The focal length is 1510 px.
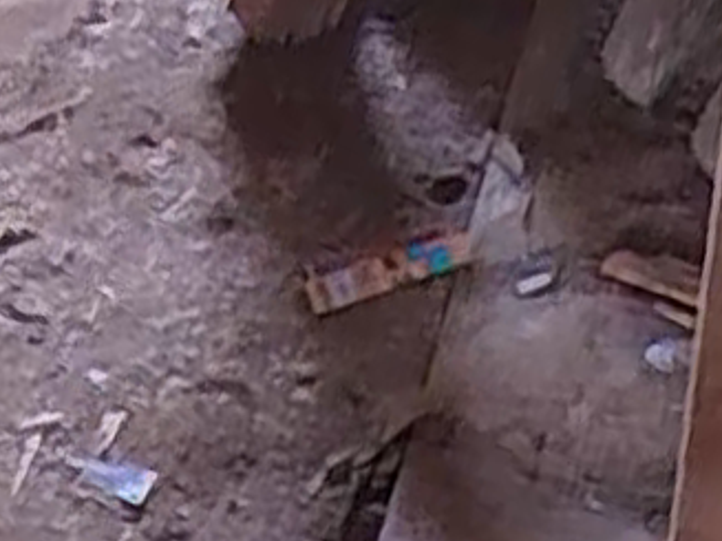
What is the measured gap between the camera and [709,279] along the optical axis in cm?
48.7

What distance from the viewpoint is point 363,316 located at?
100.4cm

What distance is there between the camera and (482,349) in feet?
3.133

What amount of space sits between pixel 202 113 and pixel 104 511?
0.410m

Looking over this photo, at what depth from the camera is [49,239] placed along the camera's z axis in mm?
1139

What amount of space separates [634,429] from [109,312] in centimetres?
38.6

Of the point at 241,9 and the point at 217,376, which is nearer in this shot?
the point at 217,376

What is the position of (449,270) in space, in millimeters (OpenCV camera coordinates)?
(59, 0, 1011)

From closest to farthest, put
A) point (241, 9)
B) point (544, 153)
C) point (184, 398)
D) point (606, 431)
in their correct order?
1. point (606, 431)
2. point (184, 398)
3. point (544, 153)
4. point (241, 9)

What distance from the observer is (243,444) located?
3.098 feet

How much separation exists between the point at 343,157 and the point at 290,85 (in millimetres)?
125

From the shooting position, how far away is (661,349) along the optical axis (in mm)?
928

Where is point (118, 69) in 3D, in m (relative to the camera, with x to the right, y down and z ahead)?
(-0.209, -0.173, 1.304)

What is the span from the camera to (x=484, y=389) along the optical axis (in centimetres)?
92.6

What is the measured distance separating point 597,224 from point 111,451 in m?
0.371

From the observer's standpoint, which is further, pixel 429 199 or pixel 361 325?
pixel 429 199

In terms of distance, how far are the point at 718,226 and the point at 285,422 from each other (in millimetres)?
521

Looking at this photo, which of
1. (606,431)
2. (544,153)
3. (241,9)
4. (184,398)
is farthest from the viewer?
(241,9)

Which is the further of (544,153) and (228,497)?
(544,153)

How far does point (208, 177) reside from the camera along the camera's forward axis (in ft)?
3.817

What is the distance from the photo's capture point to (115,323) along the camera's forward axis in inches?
41.38

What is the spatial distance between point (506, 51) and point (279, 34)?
8.89 inches

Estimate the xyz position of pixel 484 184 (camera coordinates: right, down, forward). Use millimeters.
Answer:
(90, -63, 1104)
